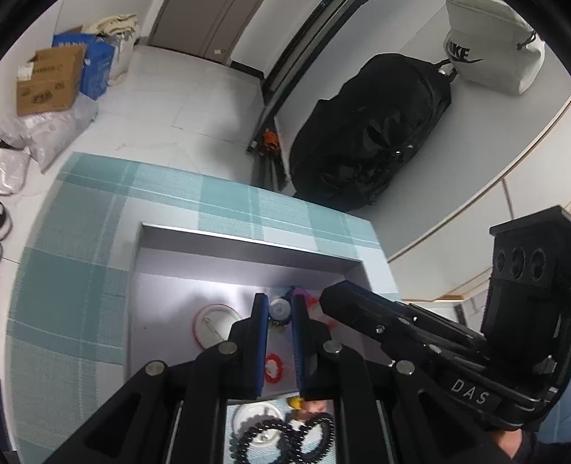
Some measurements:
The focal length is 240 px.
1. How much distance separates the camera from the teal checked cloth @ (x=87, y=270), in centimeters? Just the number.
12.8
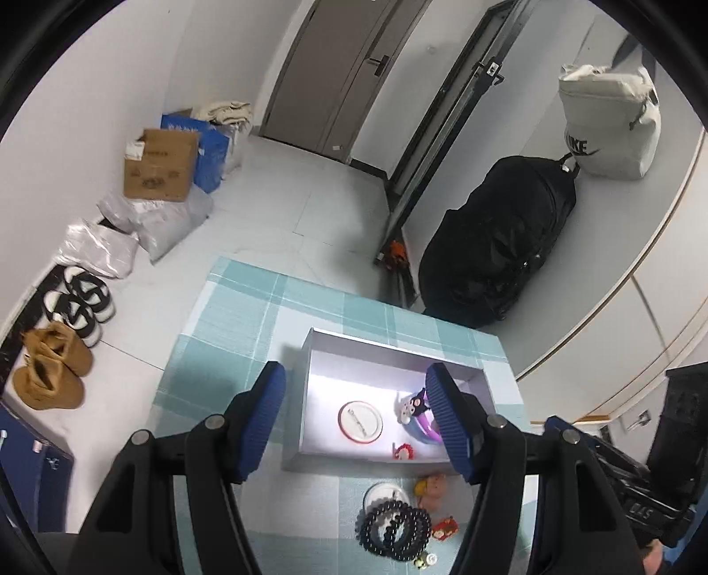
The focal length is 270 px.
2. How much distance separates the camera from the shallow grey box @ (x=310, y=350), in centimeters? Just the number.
19.1
